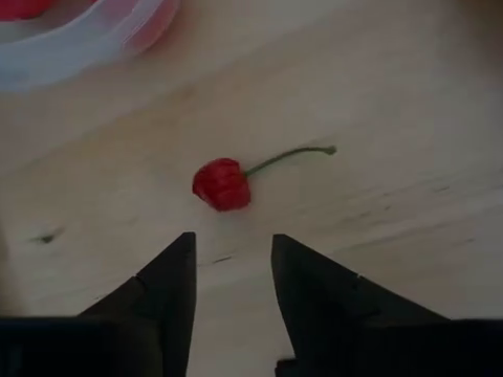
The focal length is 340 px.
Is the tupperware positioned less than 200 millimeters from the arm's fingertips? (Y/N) Y
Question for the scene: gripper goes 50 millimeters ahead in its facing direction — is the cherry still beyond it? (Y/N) N
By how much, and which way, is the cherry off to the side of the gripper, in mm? 2 left
